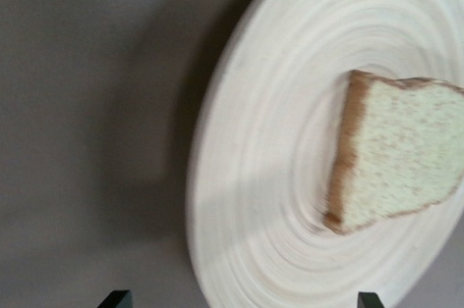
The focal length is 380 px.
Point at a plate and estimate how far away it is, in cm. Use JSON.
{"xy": [275, 227], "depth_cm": 25.9}
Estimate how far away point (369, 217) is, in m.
0.29
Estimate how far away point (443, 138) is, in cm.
31.2
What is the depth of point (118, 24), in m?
0.17
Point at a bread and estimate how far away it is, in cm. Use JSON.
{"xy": [408, 152], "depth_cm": 29.5}
